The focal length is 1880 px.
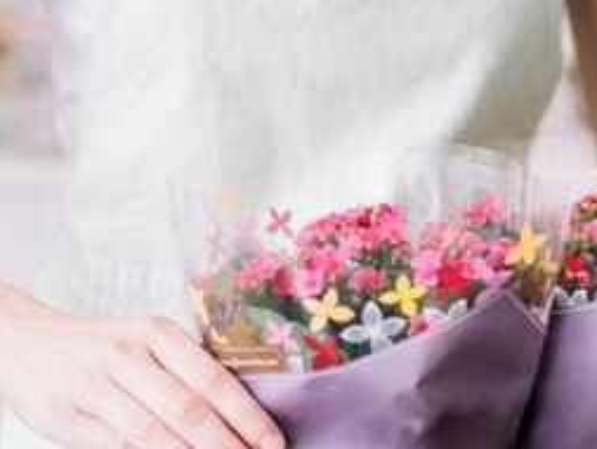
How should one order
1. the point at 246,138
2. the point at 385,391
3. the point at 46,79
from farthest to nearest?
the point at 46,79
the point at 246,138
the point at 385,391

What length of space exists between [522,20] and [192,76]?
9.6 inches

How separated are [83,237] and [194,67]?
0.17m

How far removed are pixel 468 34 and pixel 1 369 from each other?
17.5 inches

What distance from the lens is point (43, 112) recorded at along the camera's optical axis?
13.9 feet

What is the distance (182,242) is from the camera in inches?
40.7

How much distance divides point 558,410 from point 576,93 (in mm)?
2743

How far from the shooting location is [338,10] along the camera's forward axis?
1313 mm

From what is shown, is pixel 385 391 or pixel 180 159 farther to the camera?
pixel 180 159

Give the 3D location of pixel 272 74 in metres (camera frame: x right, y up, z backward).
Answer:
(-0.02, 0.10, -1.31)

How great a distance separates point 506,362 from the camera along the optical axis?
0.98 metres

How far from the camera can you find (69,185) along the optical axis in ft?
4.58

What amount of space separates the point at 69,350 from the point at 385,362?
0.63 feet

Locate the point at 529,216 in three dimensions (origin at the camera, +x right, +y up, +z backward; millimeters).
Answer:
(123, 4, -997)

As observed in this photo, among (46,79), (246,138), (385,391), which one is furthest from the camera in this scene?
(46,79)

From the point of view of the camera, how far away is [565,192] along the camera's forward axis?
1.01 metres

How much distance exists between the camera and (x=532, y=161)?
1157mm

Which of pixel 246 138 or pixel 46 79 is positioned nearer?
pixel 246 138

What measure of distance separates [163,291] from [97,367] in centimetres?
33

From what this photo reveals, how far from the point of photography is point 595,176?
112 centimetres

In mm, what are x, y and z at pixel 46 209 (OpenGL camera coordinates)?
(-526, 32, -3977)

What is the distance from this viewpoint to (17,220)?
13.1 ft

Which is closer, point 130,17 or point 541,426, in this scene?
point 541,426
